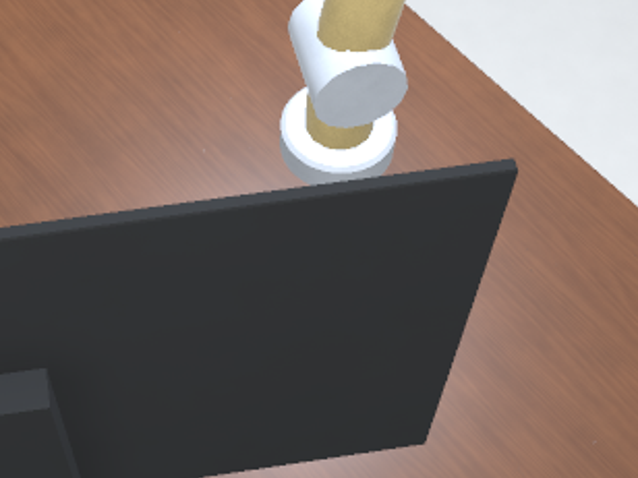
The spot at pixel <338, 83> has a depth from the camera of 97.1cm.
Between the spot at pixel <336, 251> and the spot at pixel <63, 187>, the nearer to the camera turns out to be the spot at pixel <336, 251>.
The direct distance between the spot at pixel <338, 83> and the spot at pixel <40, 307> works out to 41.5cm.
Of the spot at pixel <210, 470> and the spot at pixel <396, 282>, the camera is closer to the spot at pixel <396, 282>.
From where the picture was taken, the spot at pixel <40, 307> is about 62.0cm away.
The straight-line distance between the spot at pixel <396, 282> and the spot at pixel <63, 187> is 49.2cm.
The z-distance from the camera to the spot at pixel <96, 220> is 57.2cm.
